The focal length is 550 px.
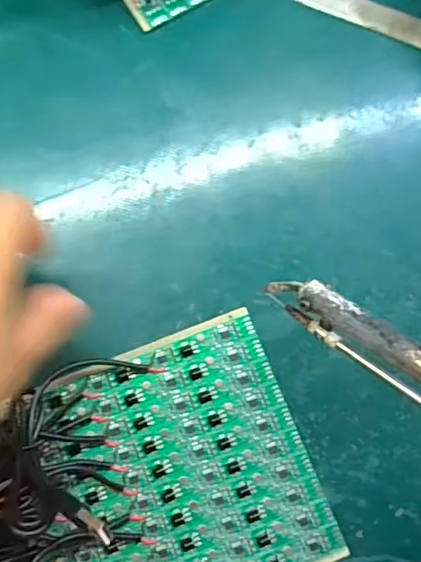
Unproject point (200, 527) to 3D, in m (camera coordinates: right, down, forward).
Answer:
(-0.006, 0.131, 0.283)

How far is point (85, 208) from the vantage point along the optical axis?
0.308 metres

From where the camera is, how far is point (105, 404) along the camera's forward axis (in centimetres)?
28.8

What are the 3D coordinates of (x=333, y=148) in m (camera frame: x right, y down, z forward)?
(0.069, -0.075, 0.337)

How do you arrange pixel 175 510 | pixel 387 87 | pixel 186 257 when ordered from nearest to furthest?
pixel 175 510
pixel 186 257
pixel 387 87

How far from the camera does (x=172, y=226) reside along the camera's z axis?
0.317 meters

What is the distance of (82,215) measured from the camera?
0.306 meters

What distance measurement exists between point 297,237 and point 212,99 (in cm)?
9.6

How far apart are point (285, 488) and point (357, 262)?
0.436 ft

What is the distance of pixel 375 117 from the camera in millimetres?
347

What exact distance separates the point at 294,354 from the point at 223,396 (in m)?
0.047

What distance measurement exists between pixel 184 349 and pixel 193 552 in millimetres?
107

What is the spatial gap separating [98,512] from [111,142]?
0.208m

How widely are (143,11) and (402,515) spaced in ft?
1.055

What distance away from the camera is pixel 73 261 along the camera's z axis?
0.965 ft

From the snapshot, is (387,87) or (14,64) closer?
(14,64)

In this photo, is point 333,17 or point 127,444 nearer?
point 127,444

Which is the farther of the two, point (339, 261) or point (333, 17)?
point (333, 17)

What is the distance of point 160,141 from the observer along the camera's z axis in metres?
0.328

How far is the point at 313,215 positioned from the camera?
32.8 cm

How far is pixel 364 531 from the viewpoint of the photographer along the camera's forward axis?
0.299 meters

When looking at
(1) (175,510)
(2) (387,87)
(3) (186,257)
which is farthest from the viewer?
(2) (387,87)

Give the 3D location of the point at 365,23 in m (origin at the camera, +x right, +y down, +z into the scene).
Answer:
(0.091, -0.155, 0.363)
